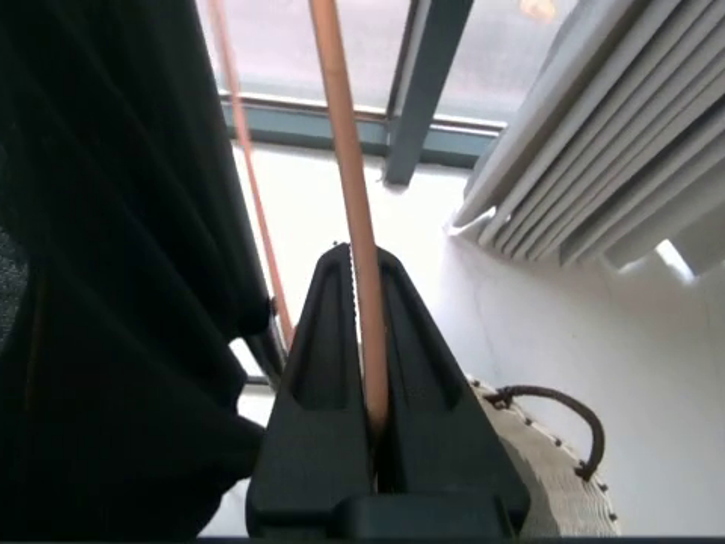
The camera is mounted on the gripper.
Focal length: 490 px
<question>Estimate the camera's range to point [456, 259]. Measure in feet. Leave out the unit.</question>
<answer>4.6</answer>
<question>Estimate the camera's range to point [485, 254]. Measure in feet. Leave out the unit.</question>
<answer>4.6</answer>
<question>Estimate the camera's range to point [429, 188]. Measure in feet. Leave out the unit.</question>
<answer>4.8</answer>
